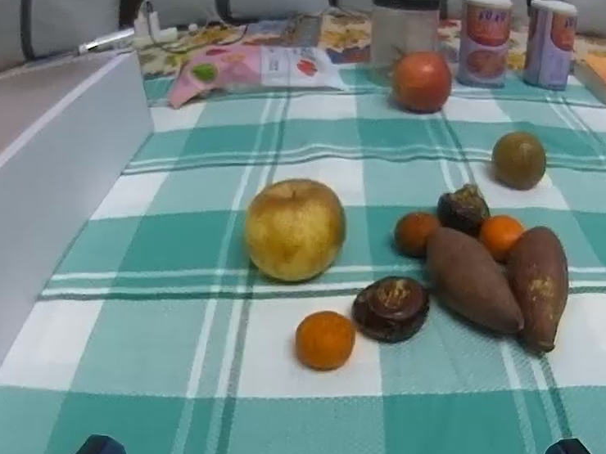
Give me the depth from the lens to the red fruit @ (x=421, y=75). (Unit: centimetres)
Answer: Looks like 48.7 cm.
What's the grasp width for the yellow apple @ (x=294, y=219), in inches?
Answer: About 2.4 in across.
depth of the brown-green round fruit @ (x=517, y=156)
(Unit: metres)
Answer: Maybe 0.384 m.
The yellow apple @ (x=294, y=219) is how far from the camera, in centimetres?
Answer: Somewhere near 29.5 cm.
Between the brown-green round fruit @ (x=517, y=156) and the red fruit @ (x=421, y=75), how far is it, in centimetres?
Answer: I get 16.6 cm.
